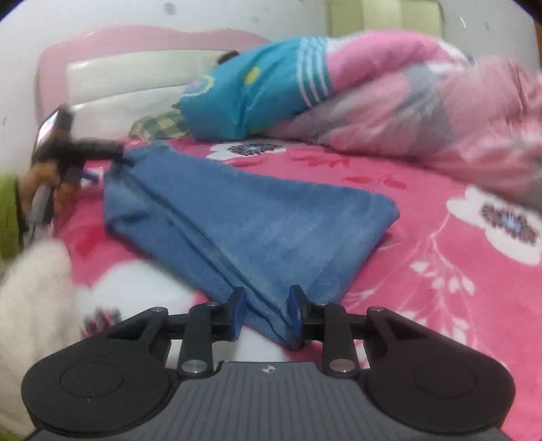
What depth does the camera see point [164, 56] at? In cm, please. 88.0 cm.
What is the distance between the camera and point [211, 288]? In cm, please. Around 16.3 cm.
depth check: point [302, 376] vs point [302, 95], which is farther Point [302, 95] is further.
If I'm looking through this camera, how far away is point [314, 85]? In cm, please. It's 50.6 cm away.
How far into the scene is point [453, 175], counting from the camera? In cm, please. That's 40.4 cm.
